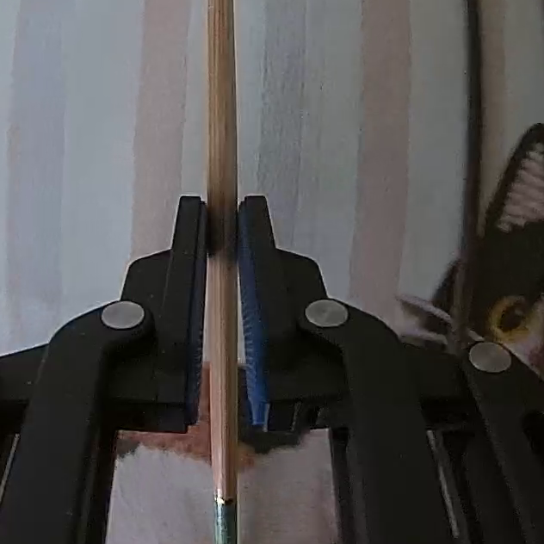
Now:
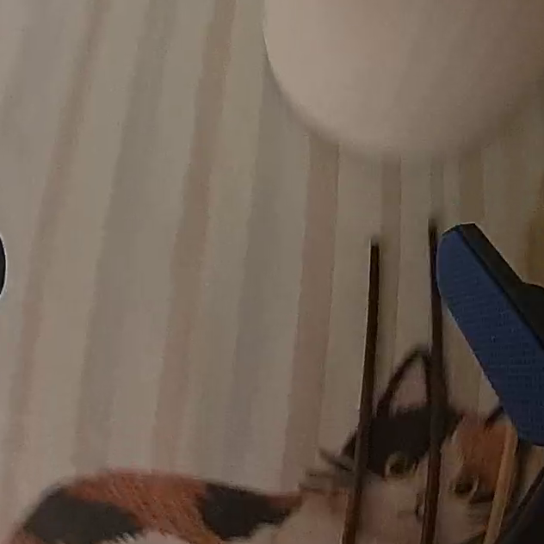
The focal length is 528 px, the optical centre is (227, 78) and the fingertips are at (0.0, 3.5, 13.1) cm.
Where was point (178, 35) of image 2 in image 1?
out of view
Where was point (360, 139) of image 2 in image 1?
out of view
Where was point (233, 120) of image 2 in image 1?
out of view
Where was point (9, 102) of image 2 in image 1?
out of view
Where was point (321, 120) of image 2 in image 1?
out of view
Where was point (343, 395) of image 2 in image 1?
[436, 192]
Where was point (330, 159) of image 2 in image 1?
out of view
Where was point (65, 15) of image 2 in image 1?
out of view
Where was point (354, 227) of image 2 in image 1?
out of view
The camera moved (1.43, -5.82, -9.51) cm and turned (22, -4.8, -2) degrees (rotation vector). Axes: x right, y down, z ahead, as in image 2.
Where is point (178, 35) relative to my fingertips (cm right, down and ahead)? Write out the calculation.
Same point in image 1: out of view, so can't triangulate
Depth: about 30.2 cm
Right of the camera = (x - centre x) * depth / focal length = (178 - 227) * 30.2 / 528 = -2.8 cm
Down from the camera = (y - centre y) * depth / focal length = (35 - 78) * 30.2 / 528 = -2.5 cm
Offset = (right, down, depth) - fingertips = (-2.8, -2.5, 30.2) - (0.0, 3.5, 13.1) = (-2.8, -6.0, 17.1) cm
Between the fingers? no
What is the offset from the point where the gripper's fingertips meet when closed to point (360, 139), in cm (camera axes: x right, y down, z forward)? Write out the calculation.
Same point in image 1: out of view, so can't triangulate
Depth: about 25.1 cm
Right of the camera: about 6.5 cm
Down from the camera: about 3.0 cm
Offset = (right, down, depth) - fingertips = (6.5, 3.0, 25.1) - (0.0, 3.5, 13.1) = (6.5, -0.5, 12.0) cm
Between the fingers? no
